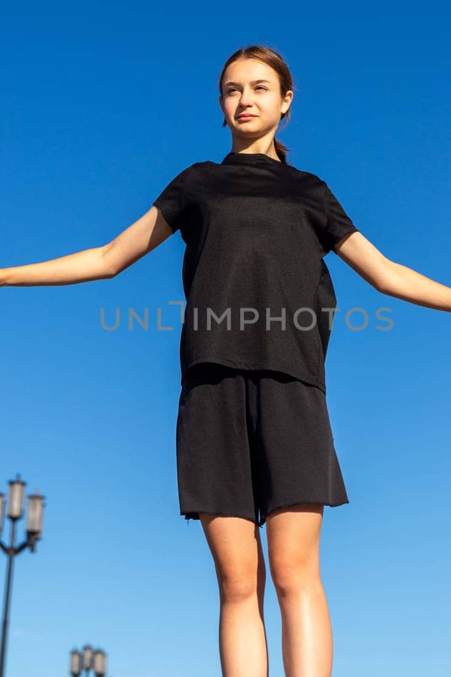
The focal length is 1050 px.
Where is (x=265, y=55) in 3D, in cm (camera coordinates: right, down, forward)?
(16, -112, 413)

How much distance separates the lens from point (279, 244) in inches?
150

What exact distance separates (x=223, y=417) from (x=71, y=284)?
91 centimetres

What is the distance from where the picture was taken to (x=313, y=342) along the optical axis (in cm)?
373

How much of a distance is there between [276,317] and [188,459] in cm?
58

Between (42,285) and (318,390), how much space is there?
46.1 inches

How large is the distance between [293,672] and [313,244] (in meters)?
1.53

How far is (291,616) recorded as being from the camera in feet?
11.6

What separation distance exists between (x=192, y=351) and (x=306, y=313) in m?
0.44

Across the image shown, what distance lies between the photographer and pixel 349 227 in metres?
4.01

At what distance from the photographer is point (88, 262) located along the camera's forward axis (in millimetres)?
4107

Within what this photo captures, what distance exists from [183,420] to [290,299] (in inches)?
22.5

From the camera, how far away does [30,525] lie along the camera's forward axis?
1889 centimetres

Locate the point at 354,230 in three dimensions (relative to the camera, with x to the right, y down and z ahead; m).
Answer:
(0.50, -0.42, 4.03)

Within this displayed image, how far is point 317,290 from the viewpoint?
386 centimetres

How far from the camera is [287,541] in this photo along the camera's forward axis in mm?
3540

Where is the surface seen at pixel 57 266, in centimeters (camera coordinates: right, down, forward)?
(-65, -28, 407)

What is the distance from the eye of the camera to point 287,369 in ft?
11.9
